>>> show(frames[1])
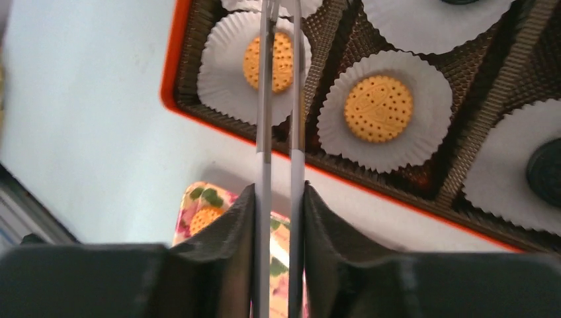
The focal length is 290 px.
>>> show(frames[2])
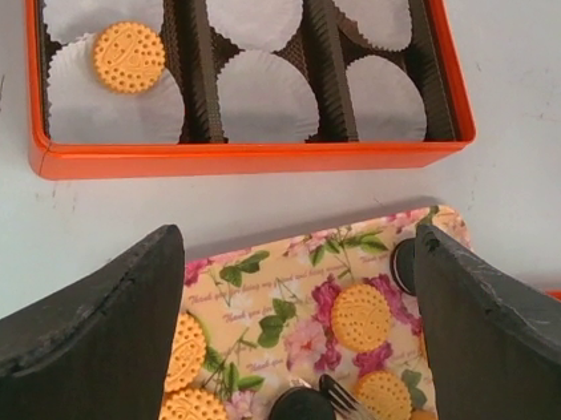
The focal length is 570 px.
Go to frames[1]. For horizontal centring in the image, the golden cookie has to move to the left.
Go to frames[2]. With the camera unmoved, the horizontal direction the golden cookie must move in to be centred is right.
